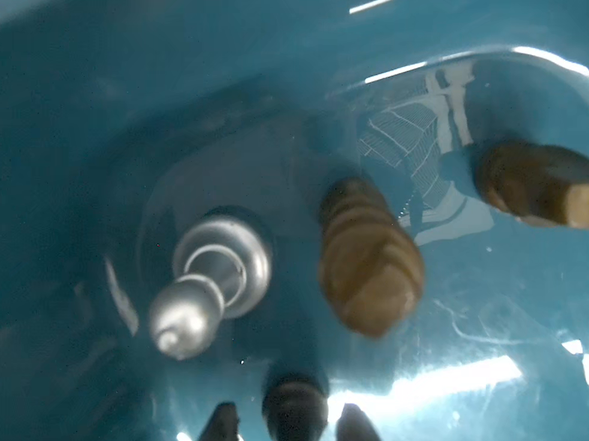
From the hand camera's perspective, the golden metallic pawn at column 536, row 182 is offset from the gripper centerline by 2.2 inches up.
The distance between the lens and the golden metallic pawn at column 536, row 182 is 2.9 inches.
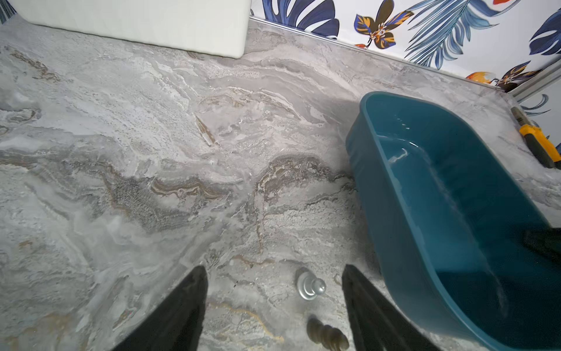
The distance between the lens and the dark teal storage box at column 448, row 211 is 10.5 inches.
